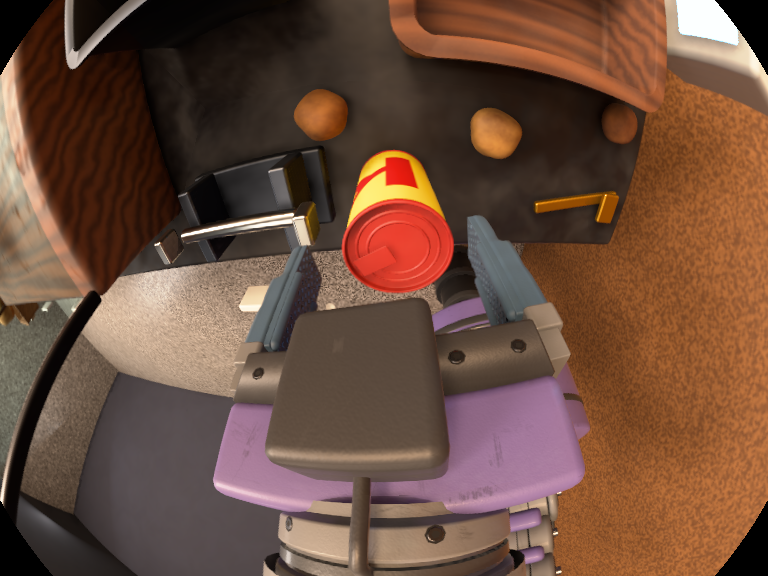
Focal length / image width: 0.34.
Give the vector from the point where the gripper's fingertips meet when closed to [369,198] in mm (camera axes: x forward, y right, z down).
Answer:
(-7, -12, -29)

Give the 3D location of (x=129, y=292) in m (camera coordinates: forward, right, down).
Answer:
(1.673, -2.401, 0.042)

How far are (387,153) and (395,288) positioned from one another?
0.128 m

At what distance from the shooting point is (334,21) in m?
0.139

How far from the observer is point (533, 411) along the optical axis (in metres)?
0.050

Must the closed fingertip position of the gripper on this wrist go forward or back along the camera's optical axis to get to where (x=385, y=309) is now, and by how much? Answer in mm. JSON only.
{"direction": "back", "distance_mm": 101}

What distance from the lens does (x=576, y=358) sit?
0.899 meters

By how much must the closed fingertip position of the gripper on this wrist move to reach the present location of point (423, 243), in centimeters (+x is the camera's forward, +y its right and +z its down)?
(0.0, 2.1, -0.3)

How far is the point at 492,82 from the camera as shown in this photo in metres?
0.174

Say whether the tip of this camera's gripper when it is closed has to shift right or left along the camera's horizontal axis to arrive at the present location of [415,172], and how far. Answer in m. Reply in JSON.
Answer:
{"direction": "right", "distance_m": 0.020}

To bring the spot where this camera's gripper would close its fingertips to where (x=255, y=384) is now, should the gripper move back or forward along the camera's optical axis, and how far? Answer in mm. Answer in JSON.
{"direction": "back", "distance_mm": 84}

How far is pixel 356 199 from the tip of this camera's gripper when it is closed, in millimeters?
45

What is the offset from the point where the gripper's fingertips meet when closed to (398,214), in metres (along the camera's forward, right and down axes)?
(-0.013, 0.005, -0.018)

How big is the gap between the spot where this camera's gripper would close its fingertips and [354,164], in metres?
0.129

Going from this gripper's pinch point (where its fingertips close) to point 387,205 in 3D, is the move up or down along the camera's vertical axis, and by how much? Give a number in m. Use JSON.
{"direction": "up", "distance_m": 0.022}

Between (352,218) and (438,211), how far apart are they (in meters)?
0.050

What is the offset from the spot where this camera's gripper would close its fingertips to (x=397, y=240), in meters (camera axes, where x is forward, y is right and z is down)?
(-0.001, 0.005, -0.005)

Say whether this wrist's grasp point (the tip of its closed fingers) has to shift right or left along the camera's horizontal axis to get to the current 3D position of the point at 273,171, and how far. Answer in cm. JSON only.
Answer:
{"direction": "left", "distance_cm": 8.6}

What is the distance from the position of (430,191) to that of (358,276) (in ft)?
0.248

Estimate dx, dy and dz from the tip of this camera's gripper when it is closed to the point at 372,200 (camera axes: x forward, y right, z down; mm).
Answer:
(-12, -10, -26)
